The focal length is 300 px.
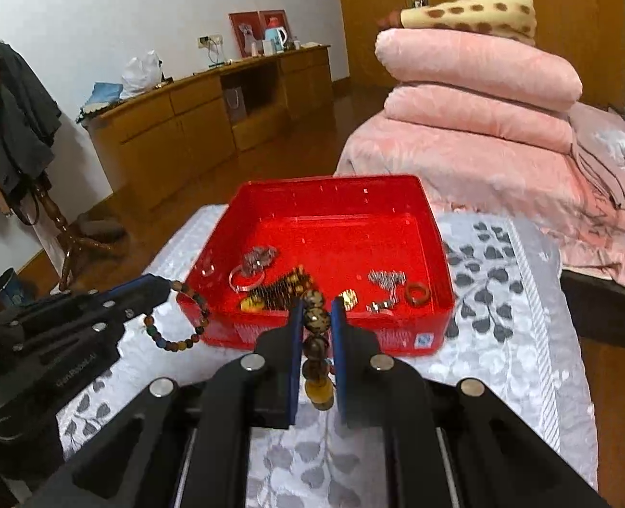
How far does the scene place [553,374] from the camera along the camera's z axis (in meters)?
0.195

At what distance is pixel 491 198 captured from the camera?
616 mm

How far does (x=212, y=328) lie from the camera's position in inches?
10.29

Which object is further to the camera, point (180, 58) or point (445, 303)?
point (180, 58)

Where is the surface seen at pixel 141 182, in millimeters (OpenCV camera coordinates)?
(-925, -372, 1370)

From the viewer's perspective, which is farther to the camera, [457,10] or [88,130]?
[88,130]

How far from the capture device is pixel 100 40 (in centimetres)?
108.9

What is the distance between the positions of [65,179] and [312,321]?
1955 millimetres

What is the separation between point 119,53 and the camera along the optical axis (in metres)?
1.249

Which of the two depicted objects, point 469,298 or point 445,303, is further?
point 469,298

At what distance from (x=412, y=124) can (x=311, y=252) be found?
672 mm

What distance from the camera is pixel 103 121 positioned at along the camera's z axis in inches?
44.30

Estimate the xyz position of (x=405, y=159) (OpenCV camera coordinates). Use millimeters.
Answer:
(236, -238, 701)

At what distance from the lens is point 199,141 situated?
1.586 m

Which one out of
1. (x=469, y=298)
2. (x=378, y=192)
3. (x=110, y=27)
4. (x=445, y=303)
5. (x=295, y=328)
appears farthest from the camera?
(x=110, y=27)

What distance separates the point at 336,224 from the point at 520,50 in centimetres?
75.9

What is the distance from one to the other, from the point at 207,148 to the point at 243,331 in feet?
5.511

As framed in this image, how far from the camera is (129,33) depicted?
123.4cm

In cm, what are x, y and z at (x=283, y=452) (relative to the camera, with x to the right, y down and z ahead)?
(-2.4, 16.3, 20.2)

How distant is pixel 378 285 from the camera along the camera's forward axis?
32.3cm

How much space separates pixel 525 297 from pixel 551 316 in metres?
0.041

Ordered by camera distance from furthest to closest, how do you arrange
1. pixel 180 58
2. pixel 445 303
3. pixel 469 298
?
pixel 180 58
pixel 469 298
pixel 445 303

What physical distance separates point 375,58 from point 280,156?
8.162ft
